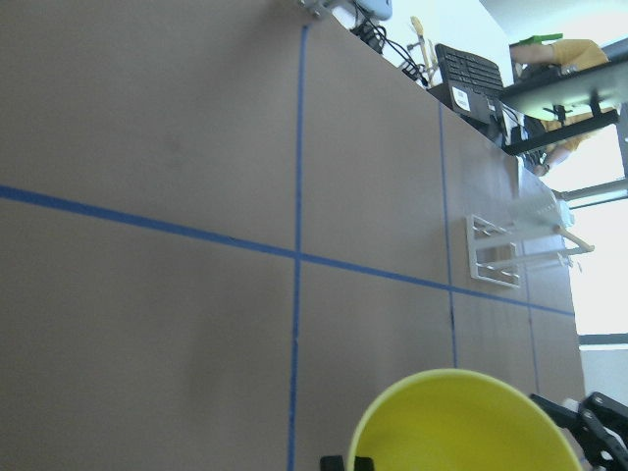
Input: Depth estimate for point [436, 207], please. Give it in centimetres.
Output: The depth is 86.0 centimetres.
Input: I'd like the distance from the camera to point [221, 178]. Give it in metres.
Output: It's 0.503 metres away.
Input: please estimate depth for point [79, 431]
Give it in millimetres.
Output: Roughly 356 millimetres.
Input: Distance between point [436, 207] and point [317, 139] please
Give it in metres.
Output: Looks like 0.327 metres.
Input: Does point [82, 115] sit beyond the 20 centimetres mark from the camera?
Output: yes
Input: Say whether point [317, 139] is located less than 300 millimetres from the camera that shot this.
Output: no
